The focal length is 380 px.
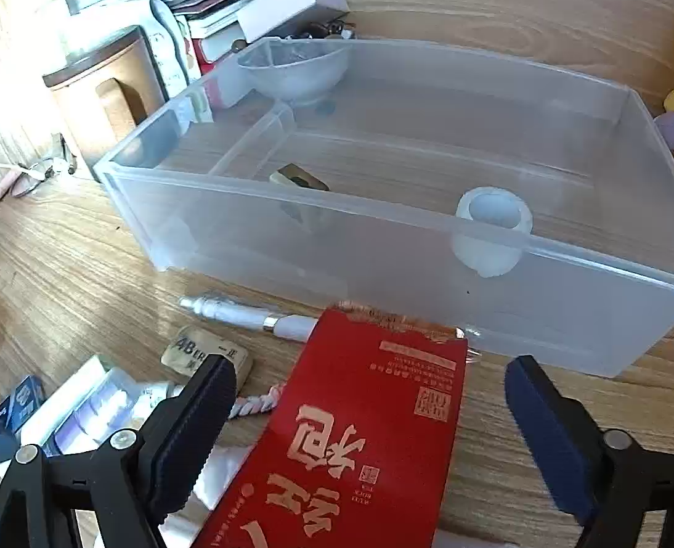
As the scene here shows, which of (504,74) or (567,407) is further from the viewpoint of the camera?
(504,74)

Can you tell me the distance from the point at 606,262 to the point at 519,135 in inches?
6.41

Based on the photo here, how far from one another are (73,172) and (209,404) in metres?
0.353

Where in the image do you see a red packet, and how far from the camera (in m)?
(351, 469), 0.095 m

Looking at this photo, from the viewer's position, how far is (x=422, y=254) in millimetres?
120

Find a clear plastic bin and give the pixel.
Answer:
(591, 321)

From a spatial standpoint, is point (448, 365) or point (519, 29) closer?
point (448, 365)

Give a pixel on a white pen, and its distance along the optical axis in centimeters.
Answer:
(252, 318), 17.2 centimeters

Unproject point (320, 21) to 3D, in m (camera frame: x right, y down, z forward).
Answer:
(-0.019, -0.218, 0.279)

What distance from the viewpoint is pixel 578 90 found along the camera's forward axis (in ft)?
0.582

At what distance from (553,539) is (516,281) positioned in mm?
102

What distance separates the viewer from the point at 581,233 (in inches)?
7.41

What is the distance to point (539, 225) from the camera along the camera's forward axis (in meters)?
0.197

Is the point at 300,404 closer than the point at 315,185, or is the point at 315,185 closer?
the point at 300,404

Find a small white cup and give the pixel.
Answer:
(493, 216)

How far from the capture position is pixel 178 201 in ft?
0.481

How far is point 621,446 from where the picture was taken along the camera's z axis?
6.0 centimetres

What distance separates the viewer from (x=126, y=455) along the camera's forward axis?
0.066 metres

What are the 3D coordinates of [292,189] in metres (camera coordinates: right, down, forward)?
(-0.015, -0.028, 0.122)

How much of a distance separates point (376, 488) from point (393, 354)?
4.4 cm

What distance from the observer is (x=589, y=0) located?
0.635ft
